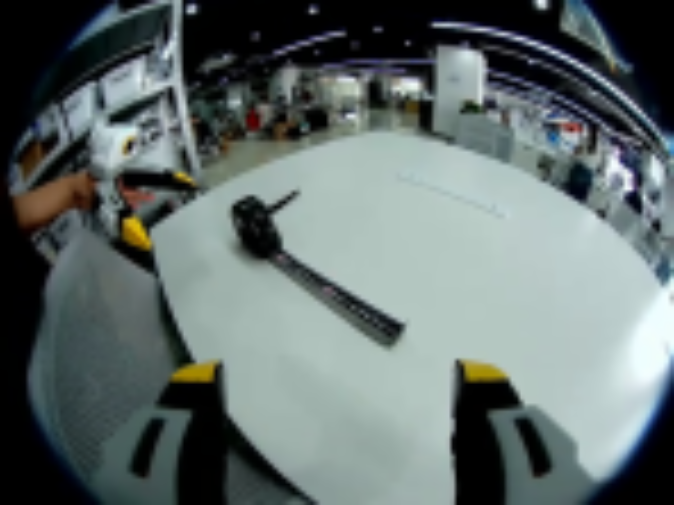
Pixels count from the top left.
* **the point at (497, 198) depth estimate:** 18.7 inches.
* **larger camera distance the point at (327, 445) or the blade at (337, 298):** The blade at (337, 298).
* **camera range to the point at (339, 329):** 9.6 inches.
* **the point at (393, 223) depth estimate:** 15.4 inches.
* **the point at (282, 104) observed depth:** 166.7 inches.
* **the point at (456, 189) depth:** 19.8 inches.
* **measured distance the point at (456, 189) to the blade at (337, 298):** 17.7 inches.
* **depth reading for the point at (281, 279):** 12.0 inches.
